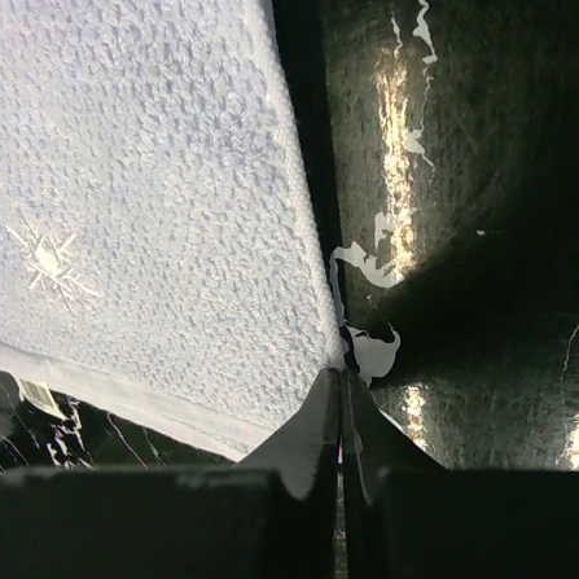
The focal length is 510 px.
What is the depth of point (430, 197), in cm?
11.0
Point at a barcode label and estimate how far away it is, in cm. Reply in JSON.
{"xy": [36, 394], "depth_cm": 26.4}
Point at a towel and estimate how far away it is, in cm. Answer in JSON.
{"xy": [123, 253], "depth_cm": 16.2}
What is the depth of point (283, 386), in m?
0.16
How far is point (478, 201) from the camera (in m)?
0.11
